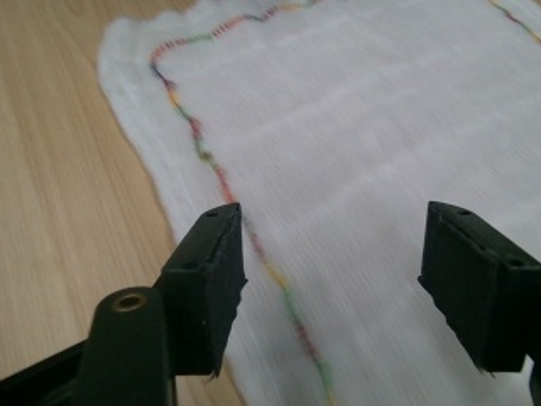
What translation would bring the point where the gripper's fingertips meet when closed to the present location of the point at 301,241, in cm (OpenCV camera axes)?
(-0.5, 0.9, 4.1)

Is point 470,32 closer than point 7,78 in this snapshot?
No

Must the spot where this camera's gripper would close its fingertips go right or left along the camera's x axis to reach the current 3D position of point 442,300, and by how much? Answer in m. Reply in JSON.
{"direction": "right", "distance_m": 0.022}

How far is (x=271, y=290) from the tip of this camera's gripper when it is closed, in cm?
4.5

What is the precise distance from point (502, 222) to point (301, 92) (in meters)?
0.12

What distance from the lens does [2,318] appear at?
0.14 metres

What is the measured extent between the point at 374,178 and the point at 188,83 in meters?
0.11

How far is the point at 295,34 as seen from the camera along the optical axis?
0.702ft

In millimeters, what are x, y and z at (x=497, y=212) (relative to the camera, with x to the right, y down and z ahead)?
(105, 4, 161)

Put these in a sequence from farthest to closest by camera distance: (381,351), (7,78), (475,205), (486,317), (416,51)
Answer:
(416,51) → (7,78) → (475,205) → (381,351) → (486,317)

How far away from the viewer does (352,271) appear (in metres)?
0.15

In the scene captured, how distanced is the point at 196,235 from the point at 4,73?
17.4cm

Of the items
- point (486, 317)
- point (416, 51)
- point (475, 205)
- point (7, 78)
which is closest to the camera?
point (486, 317)

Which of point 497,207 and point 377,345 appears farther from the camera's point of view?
point 497,207

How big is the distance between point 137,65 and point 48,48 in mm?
48

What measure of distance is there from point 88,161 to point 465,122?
0.18 m

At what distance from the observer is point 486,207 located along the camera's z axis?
0.16 m

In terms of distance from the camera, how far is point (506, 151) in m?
0.18

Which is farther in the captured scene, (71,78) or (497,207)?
(71,78)

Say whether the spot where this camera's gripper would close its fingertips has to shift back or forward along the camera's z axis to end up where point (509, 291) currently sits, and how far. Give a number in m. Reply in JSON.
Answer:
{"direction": "back", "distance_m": 0.047}

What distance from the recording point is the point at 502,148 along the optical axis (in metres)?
0.18

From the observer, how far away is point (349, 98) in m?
0.19

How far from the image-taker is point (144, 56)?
0.20 metres

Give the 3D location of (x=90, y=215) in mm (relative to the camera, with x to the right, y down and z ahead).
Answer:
(-72, 5, 155)

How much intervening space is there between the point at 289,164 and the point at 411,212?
59 millimetres

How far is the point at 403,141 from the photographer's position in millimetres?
178

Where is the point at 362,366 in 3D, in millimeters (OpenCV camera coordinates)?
(33, 59, 130)
